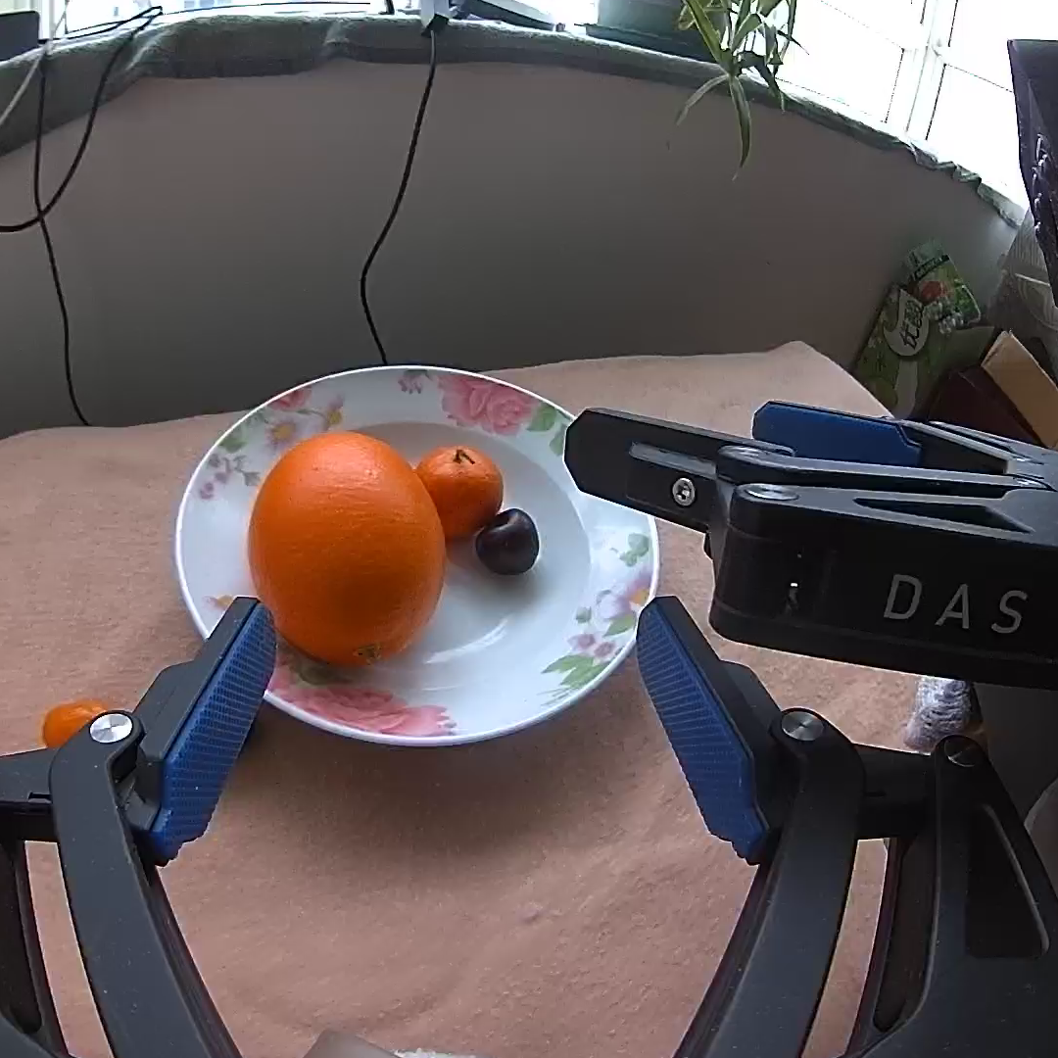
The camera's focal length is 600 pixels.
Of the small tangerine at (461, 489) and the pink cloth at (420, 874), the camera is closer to the pink cloth.
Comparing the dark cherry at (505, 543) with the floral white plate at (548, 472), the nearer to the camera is the dark cherry.
